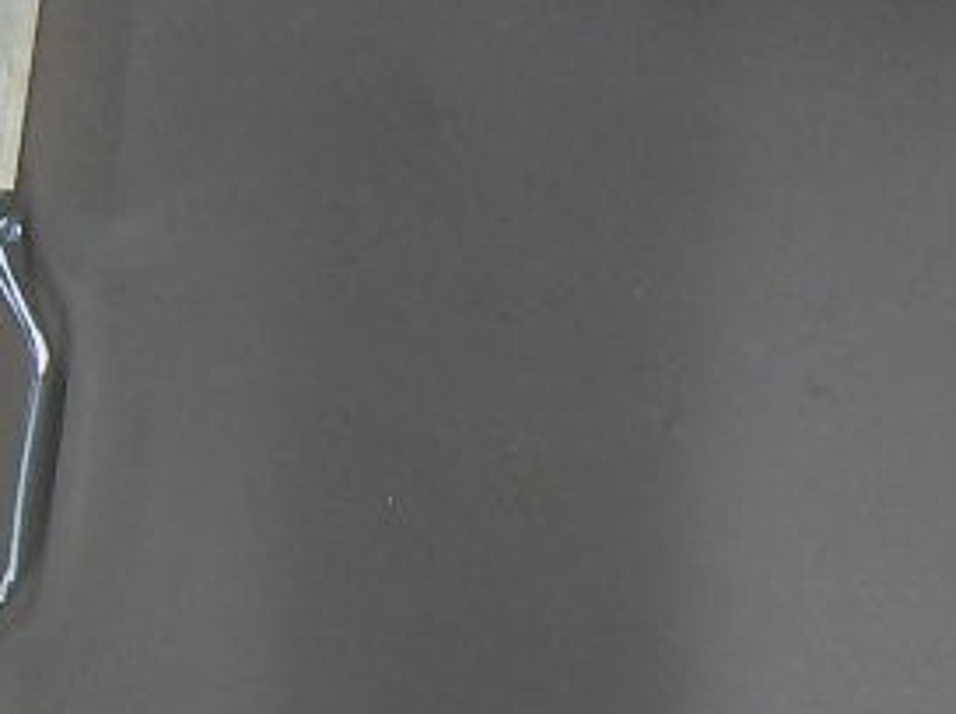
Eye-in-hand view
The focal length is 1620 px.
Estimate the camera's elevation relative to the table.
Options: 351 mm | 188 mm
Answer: 351 mm
